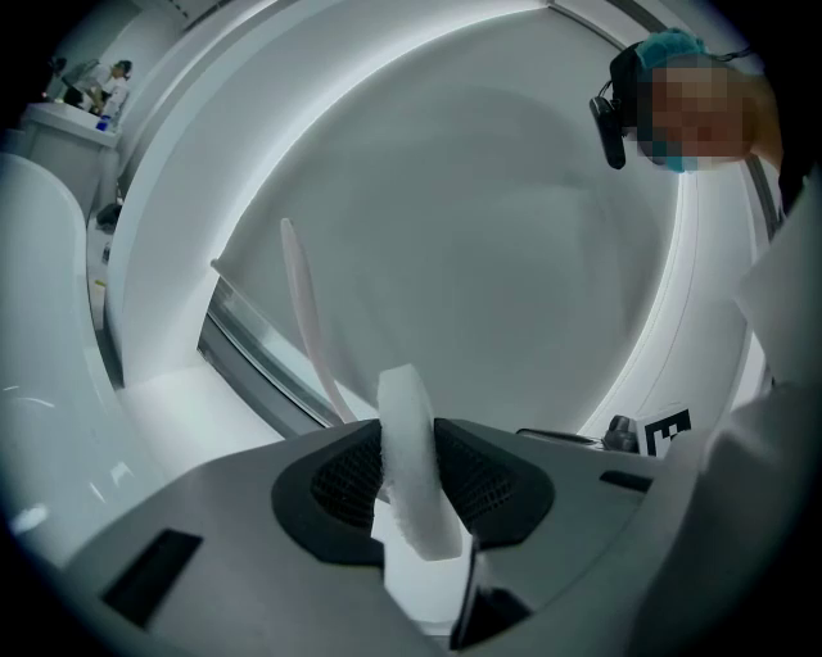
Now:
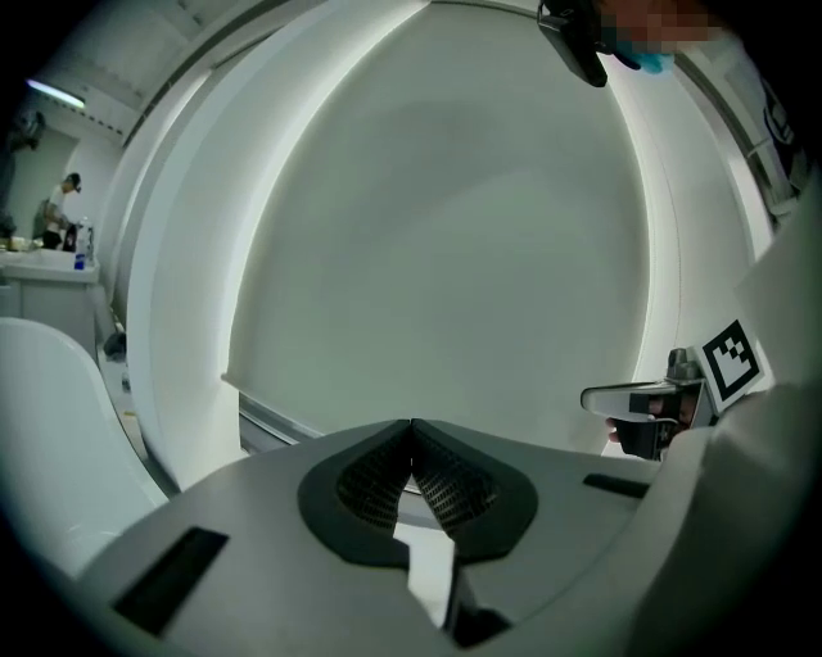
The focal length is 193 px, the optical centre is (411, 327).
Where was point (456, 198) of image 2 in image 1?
[501, 169]
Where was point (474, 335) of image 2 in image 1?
[469, 299]
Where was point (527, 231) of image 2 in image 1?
[554, 227]
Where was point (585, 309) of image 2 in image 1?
[581, 323]
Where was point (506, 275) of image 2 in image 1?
[521, 256]
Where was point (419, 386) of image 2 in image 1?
[395, 330]
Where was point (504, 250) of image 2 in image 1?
[527, 233]
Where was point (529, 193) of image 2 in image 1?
[570, 196]
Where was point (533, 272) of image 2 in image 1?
[547, 265]
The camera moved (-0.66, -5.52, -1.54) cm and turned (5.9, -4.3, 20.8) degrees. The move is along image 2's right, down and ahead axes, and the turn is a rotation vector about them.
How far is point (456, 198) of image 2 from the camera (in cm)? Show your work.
Same point in image 1: (501, 169)
Lens distortion: too large to triangulate
Estimated depth ≈ 27.4 cm
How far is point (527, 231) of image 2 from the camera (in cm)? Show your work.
Same point in image 1: (554, 227)
Lens distortion: too large to triangulate
Estimated depth ≈ 26.6 cm
